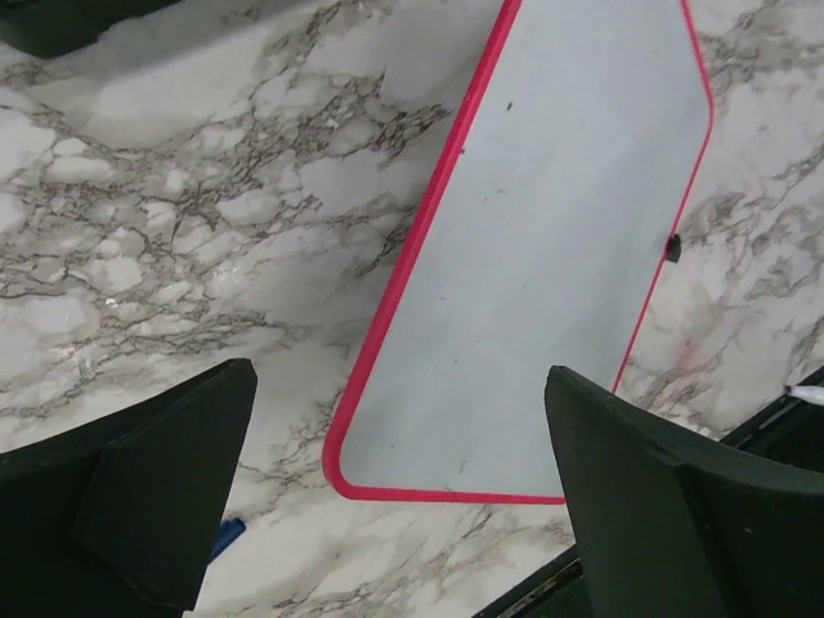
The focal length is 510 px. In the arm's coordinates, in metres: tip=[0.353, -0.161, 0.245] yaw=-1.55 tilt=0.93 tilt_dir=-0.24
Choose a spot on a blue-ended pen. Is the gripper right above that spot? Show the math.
Blue-ended pen: pixel (233, 528)
Spot straight below the gripper: (355, 364)
Offset right in the picture: about -0.052 m
Offset up in the picture: about -0.125 m
Picture right, in the arm's axes = (cos(yaw), sin(yaw)) = (cos(-1.55), sin(-1.55)) = (0.021, -1.000)
Picture up, in the arm's axes = (-sin(yaw), cos(yaw)) = (1.000, 0.021)
Move = offset right * picture right + offset up * picture up = -0.052 * (0.021, -1.000) + (-0.125) * (1.000, 0.021) = (-0.126, 0.049) m
Goal = tip + move = (0.353, -0.161) + (-0.126, 0.049) = (0.227, -0.112) m
Length of the move = sqrt((-0.126)^2 + 0.049^2) = 0.135 m
Lined up (within 0.02 m)? 0.135 >= 0.02, so no
